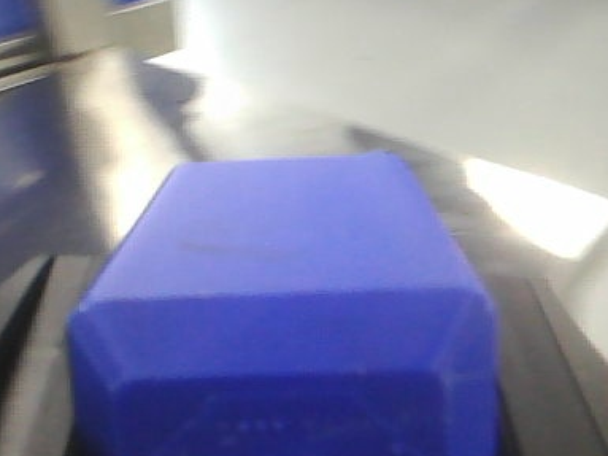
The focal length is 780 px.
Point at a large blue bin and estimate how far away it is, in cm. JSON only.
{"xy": [281, 339], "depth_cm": 7.7}
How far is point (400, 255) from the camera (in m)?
0.086
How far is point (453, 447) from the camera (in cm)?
7.5
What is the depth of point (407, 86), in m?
2.155
